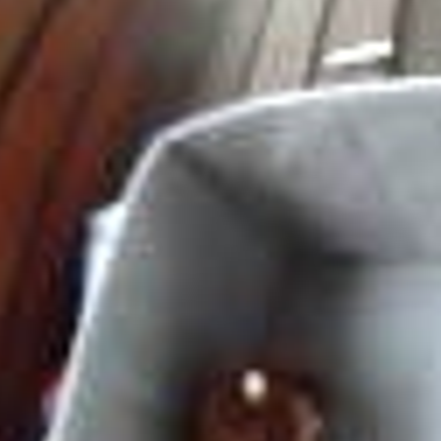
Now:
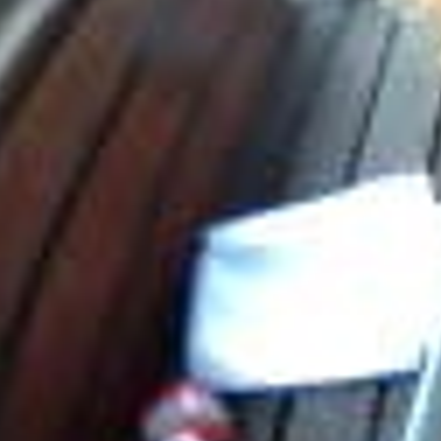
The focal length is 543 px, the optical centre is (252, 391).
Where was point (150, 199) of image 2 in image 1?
[39, 196]
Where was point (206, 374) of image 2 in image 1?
hidden
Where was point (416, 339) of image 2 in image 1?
hidden
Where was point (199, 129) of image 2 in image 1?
[85, 122]
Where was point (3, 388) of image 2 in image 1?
out of view
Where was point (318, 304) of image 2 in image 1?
hidden
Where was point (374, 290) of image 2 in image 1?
hidden
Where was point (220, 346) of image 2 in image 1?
hidden
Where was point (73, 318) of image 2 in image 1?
out of view
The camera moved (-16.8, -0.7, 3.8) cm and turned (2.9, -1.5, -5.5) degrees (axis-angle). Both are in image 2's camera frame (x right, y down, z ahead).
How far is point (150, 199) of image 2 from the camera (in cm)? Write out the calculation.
Match in image 1: (39, 196)
Lens distortion: too large to triangulate
Estimated depth ≈ 101.1 cm
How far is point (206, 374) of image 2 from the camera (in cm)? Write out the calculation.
Match in image 1: hidden, so can't triangulate
Estimated depth ≈ 96.5 cm
